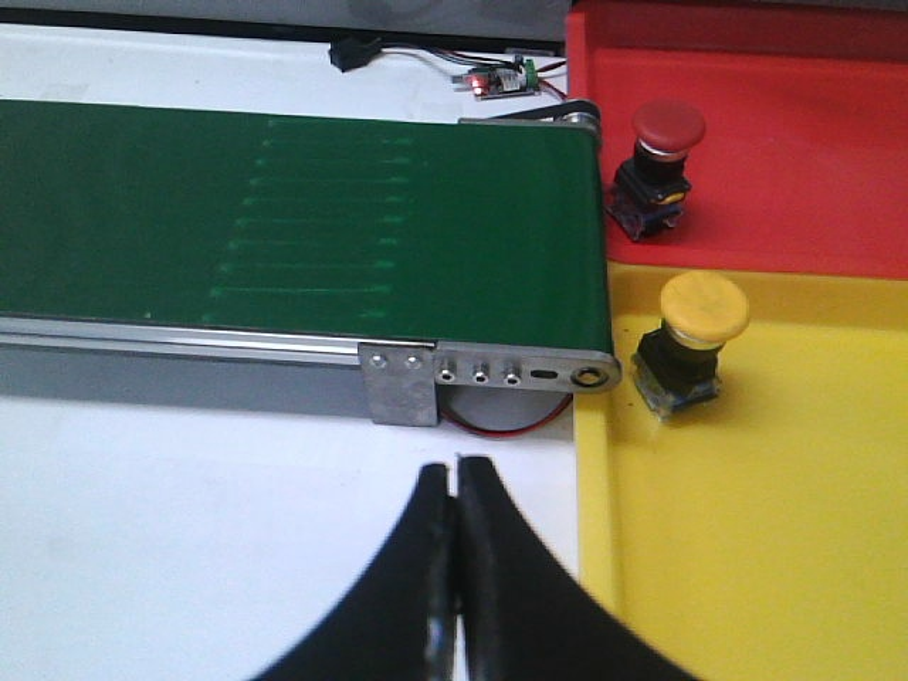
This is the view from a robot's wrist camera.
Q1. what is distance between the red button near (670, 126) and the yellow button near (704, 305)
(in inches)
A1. 4.6 in.

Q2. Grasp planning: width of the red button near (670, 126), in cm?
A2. 3.7 cm.

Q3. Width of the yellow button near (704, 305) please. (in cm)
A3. 3.7 cm.

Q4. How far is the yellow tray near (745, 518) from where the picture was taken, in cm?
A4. 32.6 cm.

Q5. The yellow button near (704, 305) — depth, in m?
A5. 0.305 m.

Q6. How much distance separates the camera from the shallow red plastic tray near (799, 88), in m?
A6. 0.510 m.

